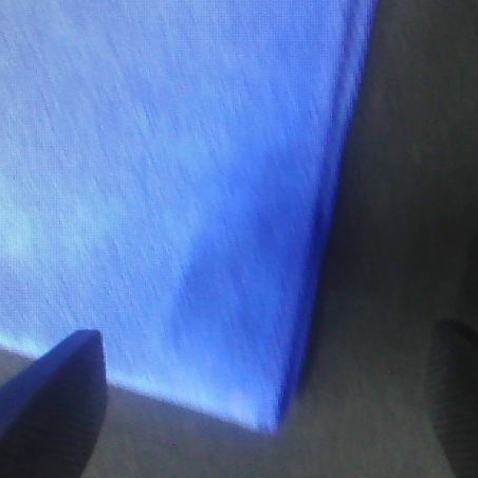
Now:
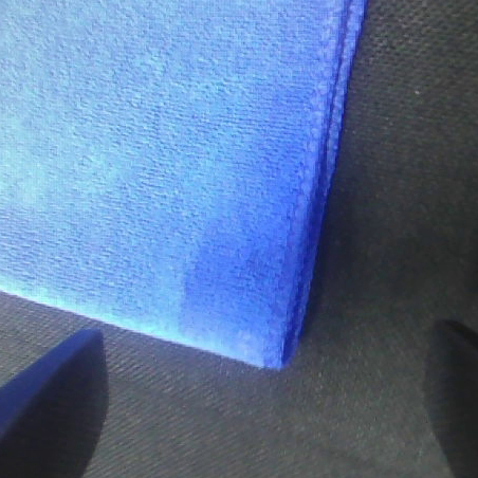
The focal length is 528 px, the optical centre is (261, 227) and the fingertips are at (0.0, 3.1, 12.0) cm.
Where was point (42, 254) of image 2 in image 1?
[29, 305]
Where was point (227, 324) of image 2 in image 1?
[220, 379]
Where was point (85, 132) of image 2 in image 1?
[69, 185]
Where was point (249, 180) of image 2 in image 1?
[238, 230]
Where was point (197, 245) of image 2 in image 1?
[188, 301]
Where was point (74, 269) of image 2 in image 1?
[61, 320]
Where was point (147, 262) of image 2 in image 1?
[136, 318]
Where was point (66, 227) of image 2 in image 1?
[52, 279]
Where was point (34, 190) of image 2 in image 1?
[19, 242]
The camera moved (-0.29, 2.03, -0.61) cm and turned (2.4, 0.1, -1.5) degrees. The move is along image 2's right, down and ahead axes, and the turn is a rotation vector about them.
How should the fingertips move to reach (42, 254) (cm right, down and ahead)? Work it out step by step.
In image 1: (29, 305)
Lens distortion: small
Corrected for the turn = (29, 305) rotated by (-2.4, -0.1, 1.5) degrees = (24, 322)
Parallax in y = 322 - 254 = 68 px
Pixels from centre = 322 - 227 = 95 px
Depth = (focal length * move down - pixels from centre * move ahead) / parallax = (528 * 2.03 - 95 * (-0.61)) / 68 = (1071.84 - (-57.95)) / 68 = 1129.79 / 68 = 16.6 cm
Right of the camera = (x - centre x) * depth / focal length = (42 - 261) * 16.6 / 528 = -6.9 cm
Down from the camera = (y - centre y) * depth / focal length = (254 - 227) * 16.6 / 528 = 0.8 cm
From the fingertips = (right, down, depth) - fingertips = (-6.9, 0.8, 16.6) - (0.0, 3.1, 12.0) = (-6.9, -2.3, 4.6) cm
If I closed now, would that point be between the fingertips? no
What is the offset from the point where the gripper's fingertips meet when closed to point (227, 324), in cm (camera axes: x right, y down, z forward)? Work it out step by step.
In image 1: (220, 379)
Lens distortion: small
Corrected for the turn = (220, 379) rotated by (-2.4, -0.1, 1.5) degrees = (214, 402)
Parallax in y = 402 - 324 = 78 px
Pixels from centre = 402 - 227 = 175 px
Depth = (focal length * move down - pixels from centre * move ahead) / parallax = (528 * 2.03 - 175 * (-0.61)) / 78 = (1071.84 - (-106.75)) / 78 = 1178.59 / 78 = 15.1 cm
Right of the camera = (x - centre x) * depth / focal length = (227 - 261) * 15.1 / 528 = -1.0 cm
Down from the camera = (y - centre y) * depth / focal length = (324 - 227) * 15.1 / 528 = 2.8 cm
From the fingertips = (right, down, depth) - fingertips = (-1.0, 2.8, 15.1) - (0.0, 3.1, 12.0) = (-1.0, -0.3, 3.1) cm
If I closed now, would that point be between the fingertips? no
